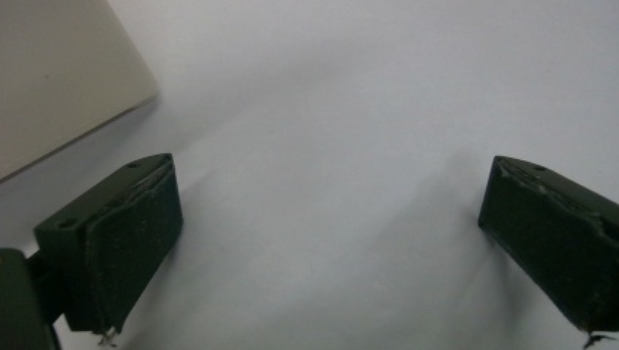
Input: the spot at pixel (75, 336) further from lens than the spot at pixel (13, 187)
Write 1 for yes and 0 for no.
Output: 0
Input: Please compare the spot at pixel (248, 271) and the bare matte mat at (351, 110) and say which is nearer to the camera.
Output: the spot at pixel (248, 271)
